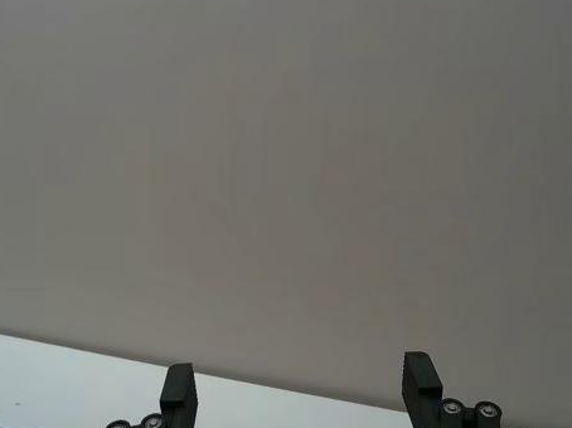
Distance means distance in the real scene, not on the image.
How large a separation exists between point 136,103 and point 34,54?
0.09 metres

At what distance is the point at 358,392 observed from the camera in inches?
16.03

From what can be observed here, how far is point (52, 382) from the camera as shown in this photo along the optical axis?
41.2 centimetres

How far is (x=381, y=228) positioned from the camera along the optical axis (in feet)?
1.16

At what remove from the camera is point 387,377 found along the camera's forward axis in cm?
39.6

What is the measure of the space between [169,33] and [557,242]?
298 millimetres

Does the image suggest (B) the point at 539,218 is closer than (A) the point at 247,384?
Yes

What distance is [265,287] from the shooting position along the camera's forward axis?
1.287ft

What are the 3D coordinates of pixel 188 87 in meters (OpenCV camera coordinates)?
(-0.069, -0.089, 0.355)

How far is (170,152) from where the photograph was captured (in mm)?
374

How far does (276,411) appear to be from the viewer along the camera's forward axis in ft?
1.30

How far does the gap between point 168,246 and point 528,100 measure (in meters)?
0.28

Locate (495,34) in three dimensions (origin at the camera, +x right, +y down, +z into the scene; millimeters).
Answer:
(125, -107, 299)

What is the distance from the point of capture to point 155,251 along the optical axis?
0.41 meters

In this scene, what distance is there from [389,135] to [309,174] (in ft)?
0.20

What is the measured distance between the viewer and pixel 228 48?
340 mm

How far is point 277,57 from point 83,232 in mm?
221

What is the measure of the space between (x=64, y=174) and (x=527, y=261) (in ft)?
1.18

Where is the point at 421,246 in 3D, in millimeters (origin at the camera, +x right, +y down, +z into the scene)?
(96, 23, 349)
